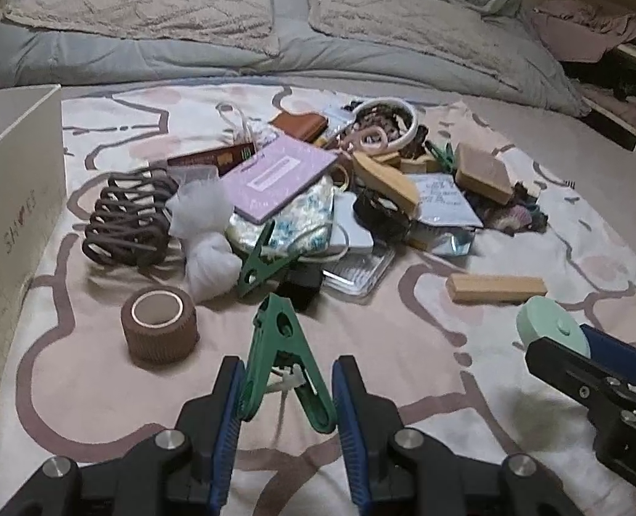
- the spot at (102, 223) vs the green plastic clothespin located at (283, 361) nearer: the green plastic clothespin located at (283, 361)
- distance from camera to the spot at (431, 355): 21.9cm
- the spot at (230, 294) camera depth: 23.8cm
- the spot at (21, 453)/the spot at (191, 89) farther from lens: the spot at (191, 89)
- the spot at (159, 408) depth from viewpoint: 16.8cm
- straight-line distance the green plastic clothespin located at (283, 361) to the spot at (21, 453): 14.4cm
